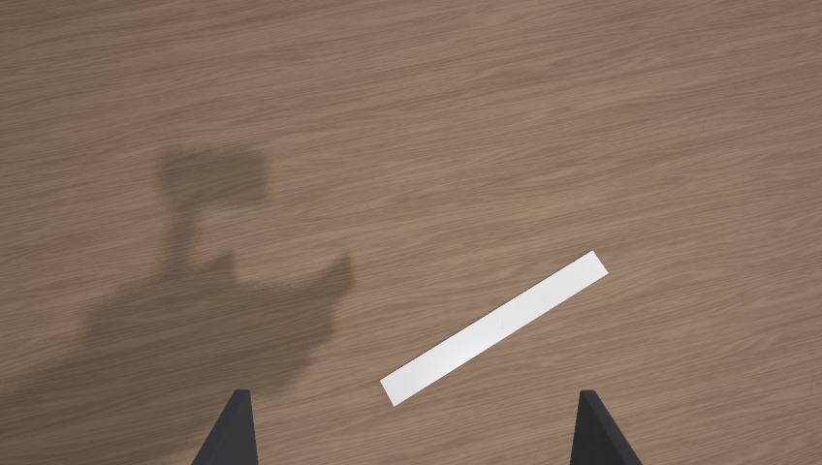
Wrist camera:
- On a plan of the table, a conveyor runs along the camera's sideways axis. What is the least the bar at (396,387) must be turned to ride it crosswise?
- 58°
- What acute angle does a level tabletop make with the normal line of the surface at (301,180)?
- 90°
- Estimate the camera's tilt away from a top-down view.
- 13°
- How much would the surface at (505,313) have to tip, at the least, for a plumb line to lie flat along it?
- 90°
